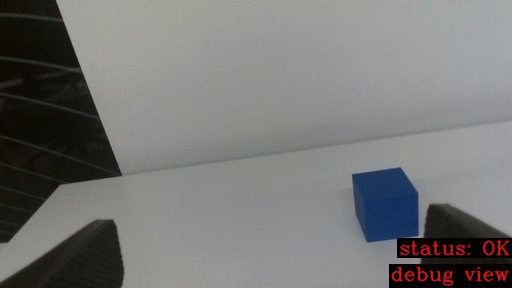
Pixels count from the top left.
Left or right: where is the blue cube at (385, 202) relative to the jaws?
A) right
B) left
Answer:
A
